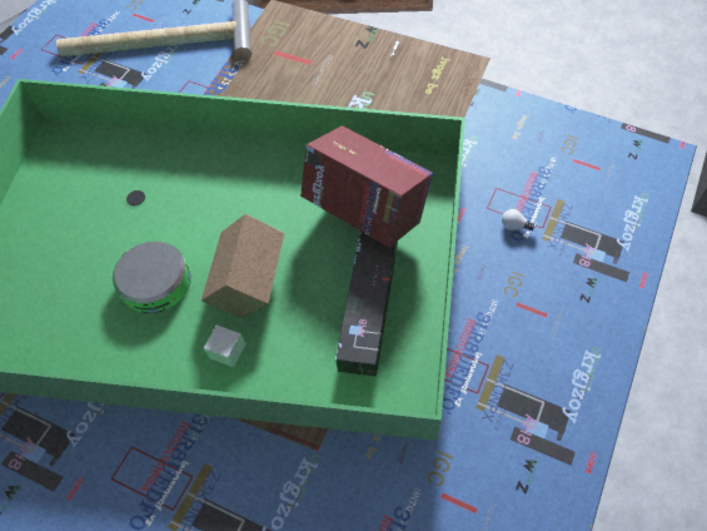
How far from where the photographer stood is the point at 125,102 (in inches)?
36.34

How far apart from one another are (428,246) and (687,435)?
956 mm

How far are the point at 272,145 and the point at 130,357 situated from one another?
342 mm

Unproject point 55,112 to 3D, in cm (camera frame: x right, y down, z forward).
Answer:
(-41.7, -21.6, 96.6)

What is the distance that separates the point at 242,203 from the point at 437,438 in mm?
399

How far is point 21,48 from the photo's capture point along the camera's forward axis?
3.488 feet

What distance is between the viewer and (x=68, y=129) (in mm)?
970

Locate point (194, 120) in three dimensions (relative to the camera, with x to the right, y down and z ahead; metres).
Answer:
(-0.218, -0.200, 0.935)

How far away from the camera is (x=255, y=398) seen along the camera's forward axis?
26.71 inches

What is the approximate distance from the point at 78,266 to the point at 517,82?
1.51m

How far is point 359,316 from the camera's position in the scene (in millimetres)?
757

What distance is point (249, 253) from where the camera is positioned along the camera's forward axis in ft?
2.52

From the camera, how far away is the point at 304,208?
2.887 feet

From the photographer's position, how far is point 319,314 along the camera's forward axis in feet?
2.63
